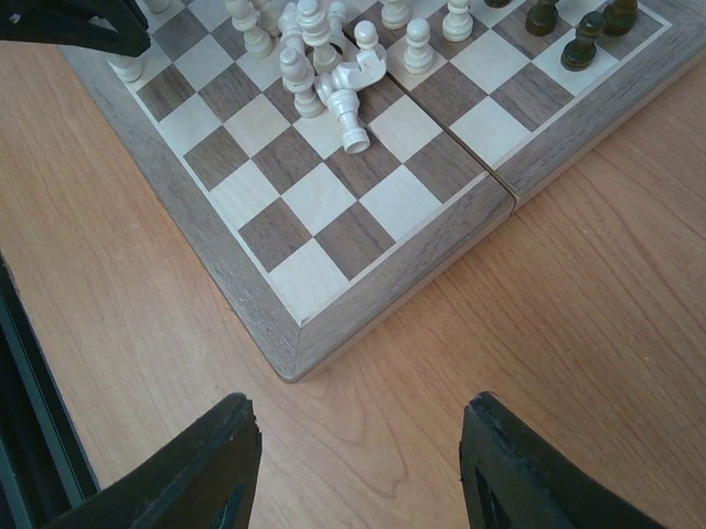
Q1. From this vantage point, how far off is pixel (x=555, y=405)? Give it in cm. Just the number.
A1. 20.6

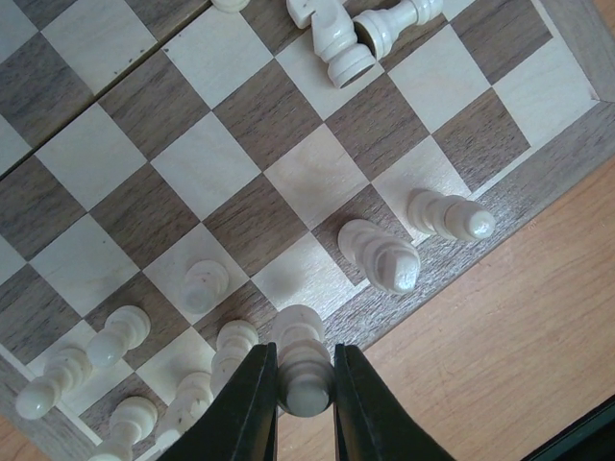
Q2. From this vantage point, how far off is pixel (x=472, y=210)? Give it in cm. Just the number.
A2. 11.3

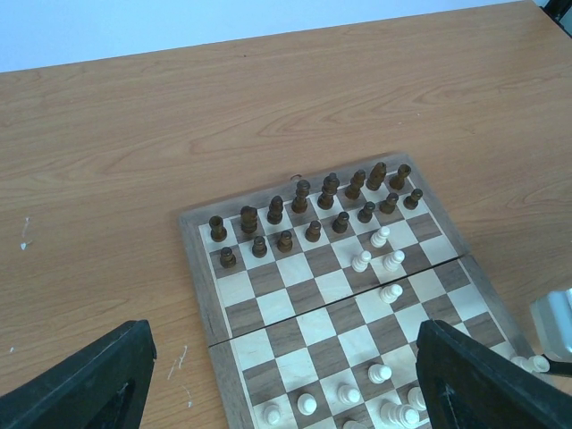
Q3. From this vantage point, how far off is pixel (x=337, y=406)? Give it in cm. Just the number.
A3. 29.7

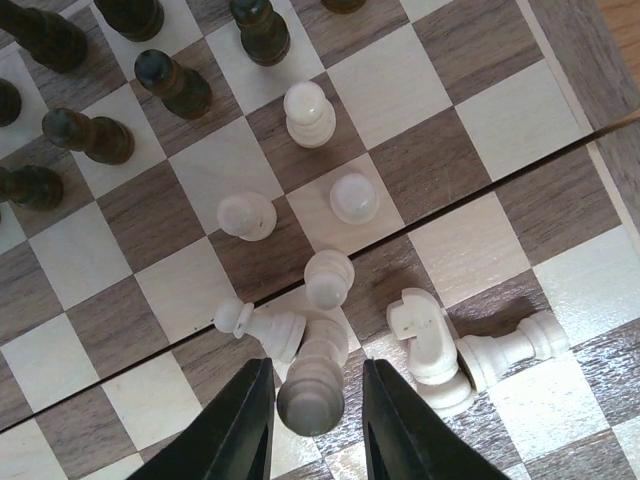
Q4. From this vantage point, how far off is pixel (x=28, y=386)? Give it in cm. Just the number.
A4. 14.4

